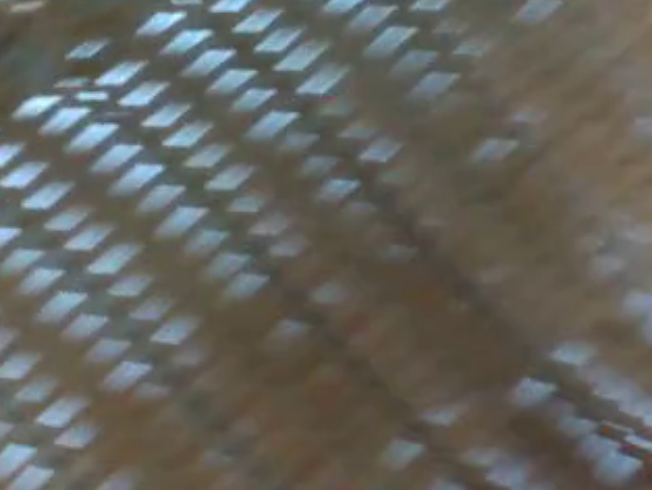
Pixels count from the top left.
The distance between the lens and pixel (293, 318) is 220 millimetres.
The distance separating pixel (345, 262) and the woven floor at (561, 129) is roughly 47 millimetres.
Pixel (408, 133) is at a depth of 223 millimetres.
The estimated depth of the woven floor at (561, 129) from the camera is 228 millimetres.
